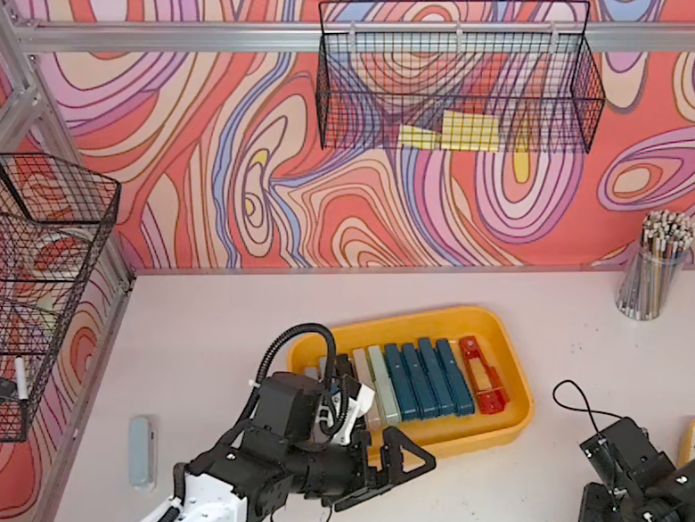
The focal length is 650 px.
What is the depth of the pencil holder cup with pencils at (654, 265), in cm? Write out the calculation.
True size ≈ 19.9 cm
Edge pixels: (633, 318), (674, 212)
Apparent size = sqrt((674 - 633)^2 + (318 - 212)^2) = 114 px
Depth = focal length * true size / apparent size = 650 * 19.9 / 114 = 113.5 cm
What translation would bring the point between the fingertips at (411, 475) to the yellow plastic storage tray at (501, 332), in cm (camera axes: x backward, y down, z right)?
-25.5, -17.5, 14.7
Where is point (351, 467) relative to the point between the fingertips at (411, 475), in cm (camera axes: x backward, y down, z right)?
7.3, -2.5, -6.7
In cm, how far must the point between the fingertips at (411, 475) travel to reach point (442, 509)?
16.1
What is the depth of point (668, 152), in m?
1.082
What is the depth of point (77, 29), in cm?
91.0
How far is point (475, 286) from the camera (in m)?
1.260
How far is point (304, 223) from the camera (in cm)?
118.9
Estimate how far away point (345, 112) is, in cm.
102.6
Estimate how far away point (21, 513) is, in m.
0.957
